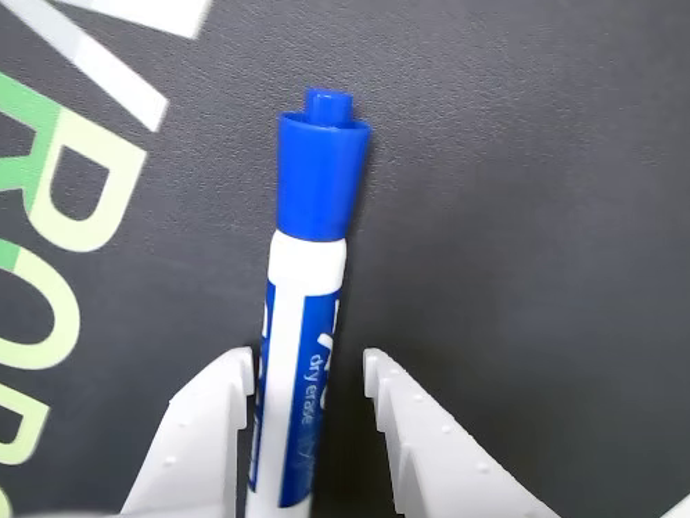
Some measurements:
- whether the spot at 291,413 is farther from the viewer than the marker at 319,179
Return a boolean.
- true
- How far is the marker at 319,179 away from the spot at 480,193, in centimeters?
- About 3.8 centimeters, straight-line.
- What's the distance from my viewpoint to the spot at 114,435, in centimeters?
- Close to 13.8 centimeters.
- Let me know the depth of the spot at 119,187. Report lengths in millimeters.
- Roughly 111 millimeters from the viewpoint.
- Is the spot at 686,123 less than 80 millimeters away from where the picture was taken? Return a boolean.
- false
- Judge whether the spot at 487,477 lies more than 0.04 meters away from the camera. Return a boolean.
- true
